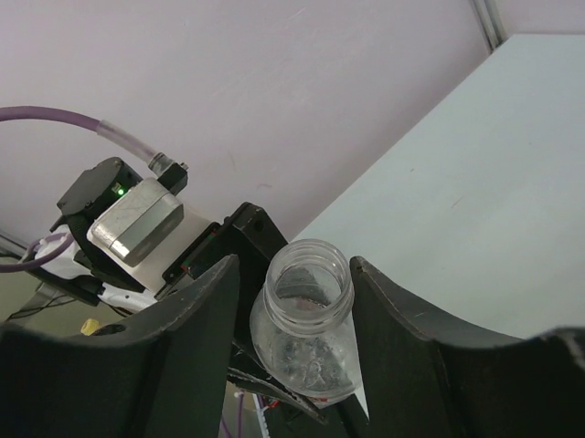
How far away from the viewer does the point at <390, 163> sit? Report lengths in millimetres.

About 773 mm.

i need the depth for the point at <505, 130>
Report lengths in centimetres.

About 62.5 cm.

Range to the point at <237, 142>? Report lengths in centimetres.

About 74.0 cm.

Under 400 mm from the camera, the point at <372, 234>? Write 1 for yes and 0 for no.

0

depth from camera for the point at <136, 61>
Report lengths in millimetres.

About 613 mm.

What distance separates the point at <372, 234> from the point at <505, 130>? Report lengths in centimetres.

About 29.7 cm.

